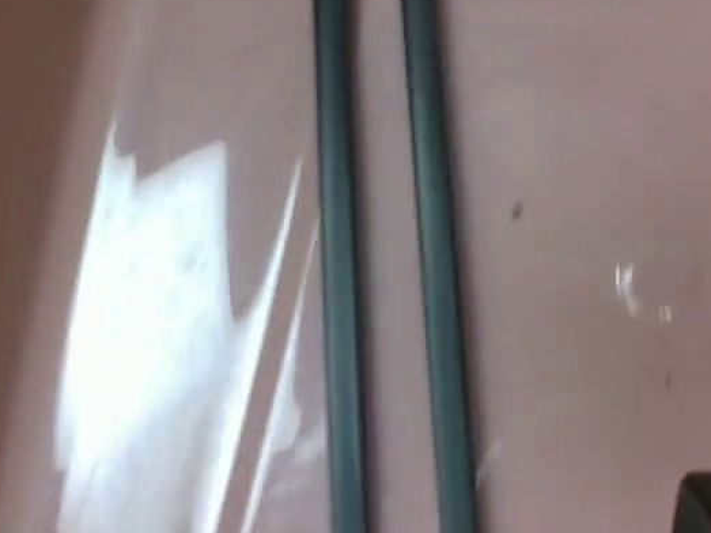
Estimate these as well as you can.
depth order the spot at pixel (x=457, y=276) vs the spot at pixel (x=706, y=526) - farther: the spot at pixel (x=457, y=276)
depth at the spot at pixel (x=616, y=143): 17 centimetres
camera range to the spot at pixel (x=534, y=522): 18 centimetres
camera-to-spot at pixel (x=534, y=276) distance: 18 centimetres
